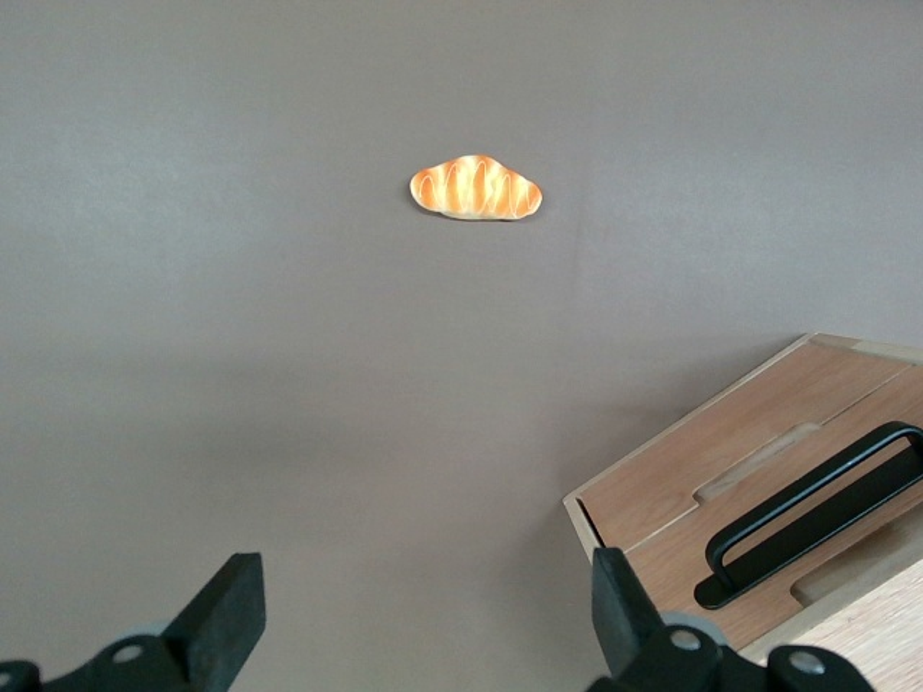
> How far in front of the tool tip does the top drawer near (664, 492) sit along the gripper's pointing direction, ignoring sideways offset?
approximately 33.8 centimeters
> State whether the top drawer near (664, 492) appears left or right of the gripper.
right
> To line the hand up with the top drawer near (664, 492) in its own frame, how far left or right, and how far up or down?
right: 19.9 centimeters, then down: 13.4 centimeters
